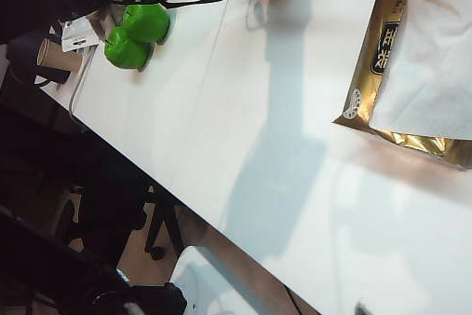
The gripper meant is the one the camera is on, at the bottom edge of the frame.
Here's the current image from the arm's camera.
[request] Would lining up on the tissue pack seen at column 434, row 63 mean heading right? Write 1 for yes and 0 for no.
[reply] 1
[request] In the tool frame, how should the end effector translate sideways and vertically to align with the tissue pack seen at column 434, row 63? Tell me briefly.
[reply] Move the gripper 10.2cm right and 2.1cm down.
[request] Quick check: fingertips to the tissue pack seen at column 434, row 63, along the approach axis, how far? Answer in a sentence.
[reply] Projected onto the approach axis, the distance from the fingertips to the tissue pack seen at column 434, row 63 comes to 21.6cm.
